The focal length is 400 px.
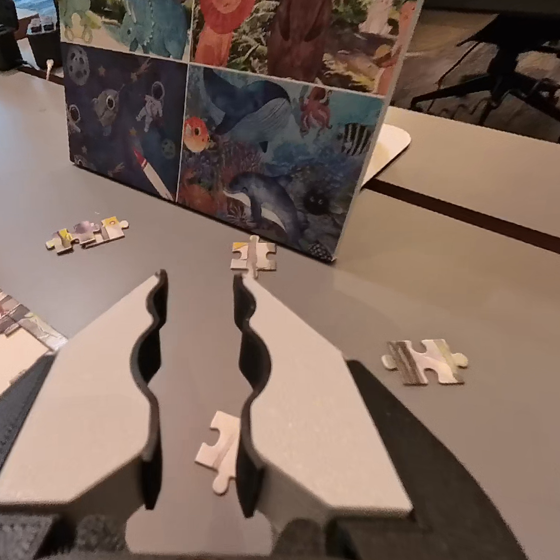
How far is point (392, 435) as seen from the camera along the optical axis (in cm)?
7.8

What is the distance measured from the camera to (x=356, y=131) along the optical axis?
275mm

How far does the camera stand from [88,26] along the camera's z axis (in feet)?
1.107

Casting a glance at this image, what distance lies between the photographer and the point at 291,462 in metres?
0.069

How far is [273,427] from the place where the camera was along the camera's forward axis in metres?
0.075

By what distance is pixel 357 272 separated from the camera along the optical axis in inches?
12.24

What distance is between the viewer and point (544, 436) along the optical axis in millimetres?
229

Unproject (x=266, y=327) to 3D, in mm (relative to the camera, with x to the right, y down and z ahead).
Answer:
(-5, 13, 105)

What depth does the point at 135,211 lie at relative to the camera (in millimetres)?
352

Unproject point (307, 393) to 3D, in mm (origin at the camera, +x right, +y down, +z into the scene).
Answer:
(5, 24, 85)

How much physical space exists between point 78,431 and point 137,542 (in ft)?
0.452

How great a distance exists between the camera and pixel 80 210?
1.146 feet

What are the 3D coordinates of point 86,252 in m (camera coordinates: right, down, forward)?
(-0.161, -0.022, 0.308)
